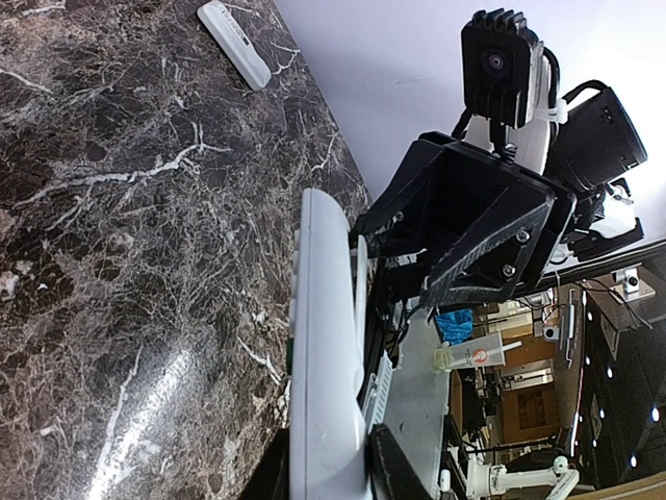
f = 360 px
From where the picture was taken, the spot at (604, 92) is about 16.9 centimetres away.
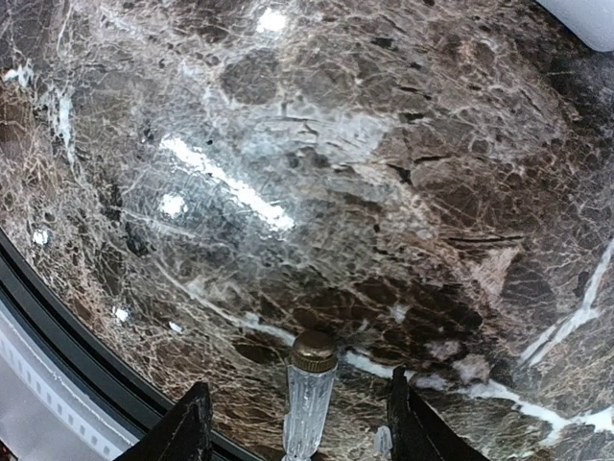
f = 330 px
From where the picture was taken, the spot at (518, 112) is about 6.7 centimetres away.
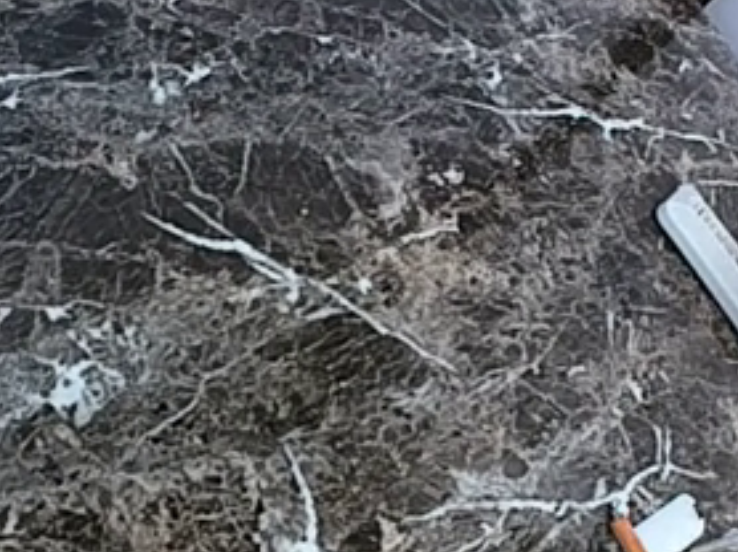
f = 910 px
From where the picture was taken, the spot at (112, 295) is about 38.0 centimetres away.
